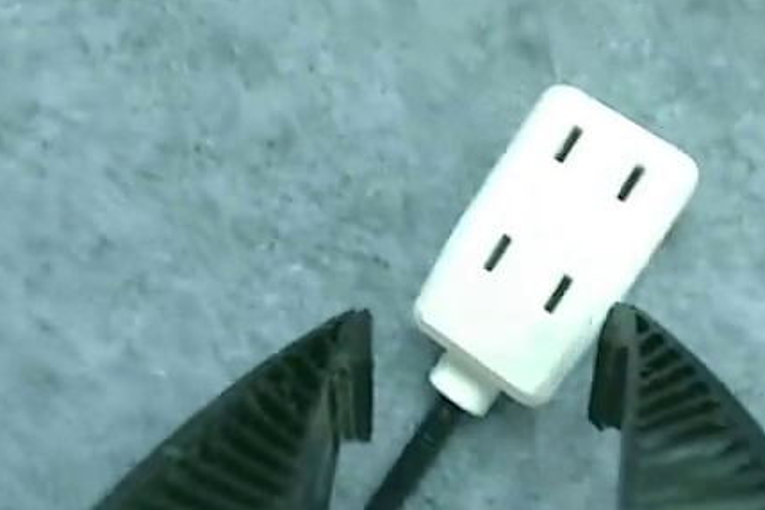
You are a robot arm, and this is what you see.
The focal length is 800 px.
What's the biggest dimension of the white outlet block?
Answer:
2.2 in
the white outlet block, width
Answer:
1.1 in
